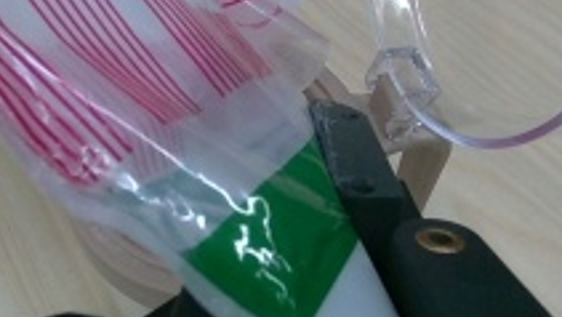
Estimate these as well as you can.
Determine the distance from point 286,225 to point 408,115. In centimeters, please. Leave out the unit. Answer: 8.3
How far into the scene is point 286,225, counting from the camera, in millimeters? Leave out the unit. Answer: 72
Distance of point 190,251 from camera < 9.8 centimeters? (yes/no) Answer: Yes.
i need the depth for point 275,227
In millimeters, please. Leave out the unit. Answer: 71
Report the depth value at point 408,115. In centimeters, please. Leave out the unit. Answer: 14.6
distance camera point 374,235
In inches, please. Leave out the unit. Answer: 3.1
